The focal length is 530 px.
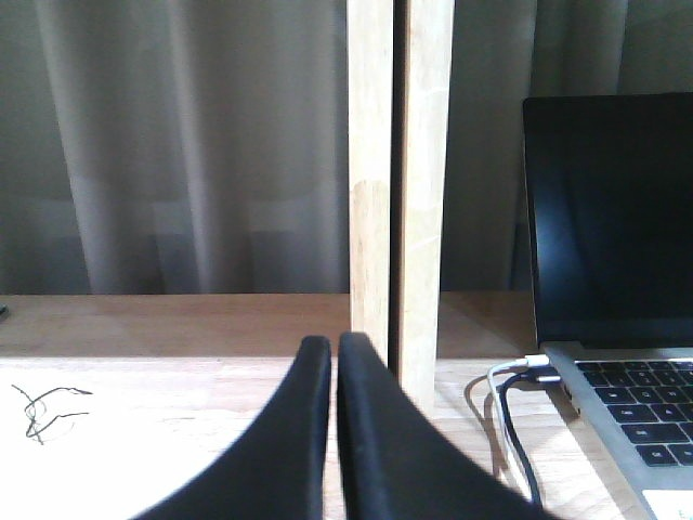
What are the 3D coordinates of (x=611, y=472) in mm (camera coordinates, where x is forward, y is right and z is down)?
(332, 170, 144)

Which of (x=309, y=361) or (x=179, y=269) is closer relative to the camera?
(x=309, y=361)

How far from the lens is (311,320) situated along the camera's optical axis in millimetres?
528

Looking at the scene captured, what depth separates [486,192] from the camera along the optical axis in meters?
0.60

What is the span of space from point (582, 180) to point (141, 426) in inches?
15.92

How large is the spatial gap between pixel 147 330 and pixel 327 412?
1.528 ft

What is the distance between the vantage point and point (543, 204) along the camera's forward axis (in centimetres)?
46.4

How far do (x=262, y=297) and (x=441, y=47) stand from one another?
0.41 metres

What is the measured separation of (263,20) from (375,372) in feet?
1.75

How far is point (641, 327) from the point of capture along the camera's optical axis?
450 mm

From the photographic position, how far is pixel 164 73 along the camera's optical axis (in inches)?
22.63

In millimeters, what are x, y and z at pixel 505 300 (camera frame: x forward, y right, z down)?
(558, 178, 65)

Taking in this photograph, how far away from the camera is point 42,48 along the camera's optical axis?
571mm

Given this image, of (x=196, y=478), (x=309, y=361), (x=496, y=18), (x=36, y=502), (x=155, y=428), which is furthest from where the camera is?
(x=496, y=18)

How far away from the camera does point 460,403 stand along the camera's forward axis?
1.311 feet

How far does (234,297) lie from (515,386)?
0.30 meters

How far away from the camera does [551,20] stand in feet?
1.83

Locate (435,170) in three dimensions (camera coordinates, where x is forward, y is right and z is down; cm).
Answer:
(23.7, 4.5, -3.0)

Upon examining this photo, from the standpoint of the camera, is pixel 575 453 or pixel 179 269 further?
pixel 179 269

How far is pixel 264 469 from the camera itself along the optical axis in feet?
0.23

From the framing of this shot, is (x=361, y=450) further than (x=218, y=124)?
No

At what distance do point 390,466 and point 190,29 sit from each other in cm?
57.0

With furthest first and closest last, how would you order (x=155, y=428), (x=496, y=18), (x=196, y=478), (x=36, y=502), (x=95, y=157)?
(x=95, y=157) > (x=496, y=18) > (x=155, y=428) > (x=36, y=502) > (x=196, y=478)
